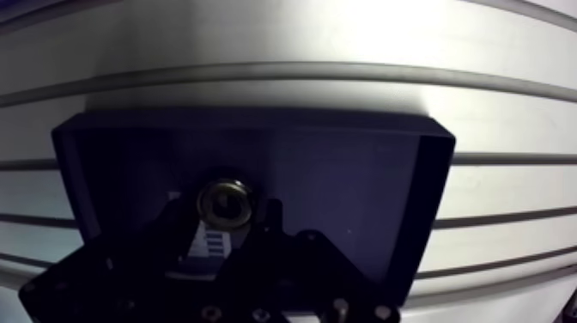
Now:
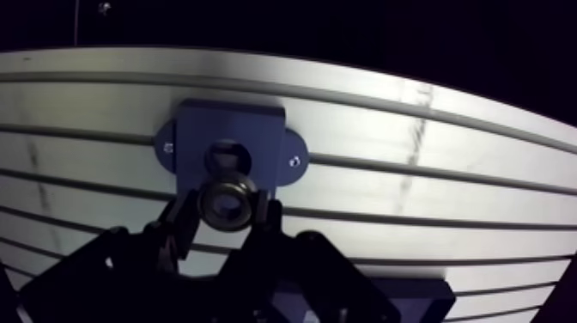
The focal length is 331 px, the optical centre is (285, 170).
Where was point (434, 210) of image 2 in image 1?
out of view
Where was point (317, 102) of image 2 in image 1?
out of view
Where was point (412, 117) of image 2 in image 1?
out of view
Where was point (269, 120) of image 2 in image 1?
out of view
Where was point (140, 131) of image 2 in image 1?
out of view
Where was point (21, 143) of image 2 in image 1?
out of view
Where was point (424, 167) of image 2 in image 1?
out of view
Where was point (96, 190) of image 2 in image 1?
out of view
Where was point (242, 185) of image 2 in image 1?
moved
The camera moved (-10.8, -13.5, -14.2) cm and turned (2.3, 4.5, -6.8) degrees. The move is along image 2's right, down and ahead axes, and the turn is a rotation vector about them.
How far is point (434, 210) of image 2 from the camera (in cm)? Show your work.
In image 1: out of view, so can't triangulate
Depth by eye ≈ 28.2 cm
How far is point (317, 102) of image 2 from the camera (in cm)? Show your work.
In image 1: out of view, so can't triangulate
Depth by eye ≈ 23.9 cm
